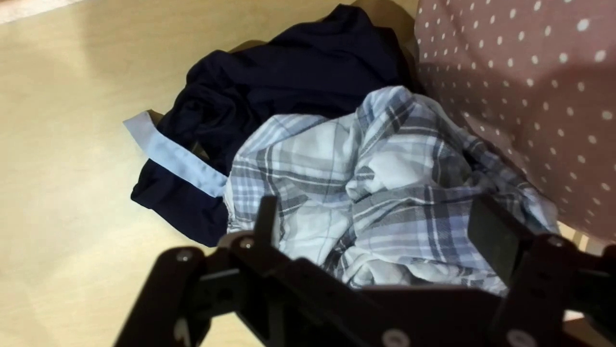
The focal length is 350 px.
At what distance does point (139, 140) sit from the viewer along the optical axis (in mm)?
369

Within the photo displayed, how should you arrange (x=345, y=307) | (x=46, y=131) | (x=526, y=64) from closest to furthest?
(x=345, y=307) < (x=526, y=64) < (x=46, y=131)

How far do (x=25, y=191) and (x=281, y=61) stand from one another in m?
0.327

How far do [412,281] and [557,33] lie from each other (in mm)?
158

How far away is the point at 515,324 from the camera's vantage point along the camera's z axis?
7.3cm

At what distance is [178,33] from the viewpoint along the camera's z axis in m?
0.359

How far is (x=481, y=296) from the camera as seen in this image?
0.309 feet

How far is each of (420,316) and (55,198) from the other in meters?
0.441

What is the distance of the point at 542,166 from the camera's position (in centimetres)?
21.8

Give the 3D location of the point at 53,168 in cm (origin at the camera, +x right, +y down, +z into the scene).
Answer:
(-28.3, -0.6, 38.9)

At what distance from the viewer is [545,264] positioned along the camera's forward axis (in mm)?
98

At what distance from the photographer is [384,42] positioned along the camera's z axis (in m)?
0.298

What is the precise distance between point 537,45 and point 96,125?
0.398 m

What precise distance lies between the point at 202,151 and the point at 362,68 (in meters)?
0.188

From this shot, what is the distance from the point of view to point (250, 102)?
1.066ft

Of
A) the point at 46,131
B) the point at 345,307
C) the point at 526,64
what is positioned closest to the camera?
the point at 345,307

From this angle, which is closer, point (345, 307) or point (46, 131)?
point (345, 307)

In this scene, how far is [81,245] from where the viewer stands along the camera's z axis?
0.408 metres

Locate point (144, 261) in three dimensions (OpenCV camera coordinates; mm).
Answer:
(-193, 101, 412)

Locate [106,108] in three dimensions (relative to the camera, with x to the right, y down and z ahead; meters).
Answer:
(-0.216, -0.070, 0.375)

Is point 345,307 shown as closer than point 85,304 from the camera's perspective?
Yes

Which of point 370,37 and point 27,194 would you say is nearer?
point 370,37

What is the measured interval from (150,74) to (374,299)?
35.9cm
